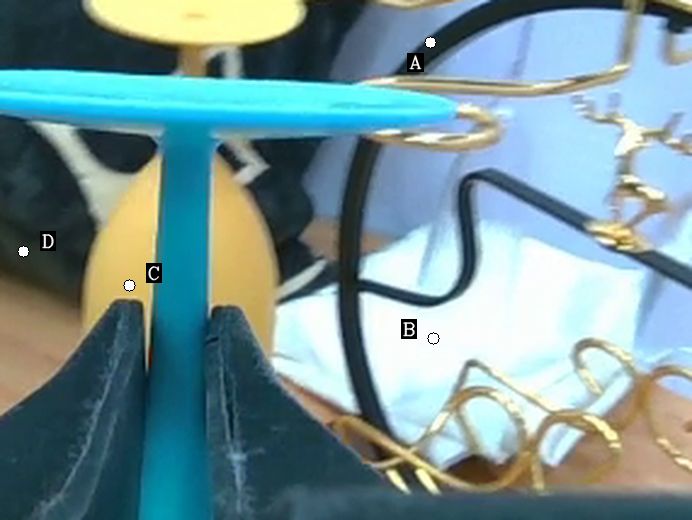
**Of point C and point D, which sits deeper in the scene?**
point D

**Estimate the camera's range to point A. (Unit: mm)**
approximately 381mm

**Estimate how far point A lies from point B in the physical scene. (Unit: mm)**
approximately 254mm

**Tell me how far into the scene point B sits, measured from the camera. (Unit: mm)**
approximately 595mm

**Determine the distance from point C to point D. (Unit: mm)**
approximately 244mm

